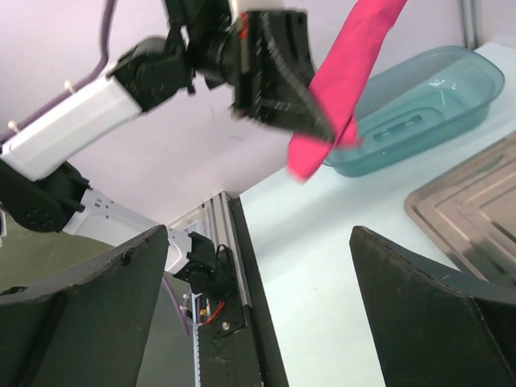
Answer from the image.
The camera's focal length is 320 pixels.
Operator: Need the left-right offset of the pink napkin at pixel (337, 85) wrt the fingertips.
[A] left: 6.0 centimeters
[B] right: 6.0 centimeters
Robot: [B] right: 6.0 centimeters
Operator: How far must you still advance to be level with the pink napkin at pixel (337, 85)?
[A] 14.0 centimeters
[B] 29.1 centimeters
Robot: [A] 14.0 centimeters
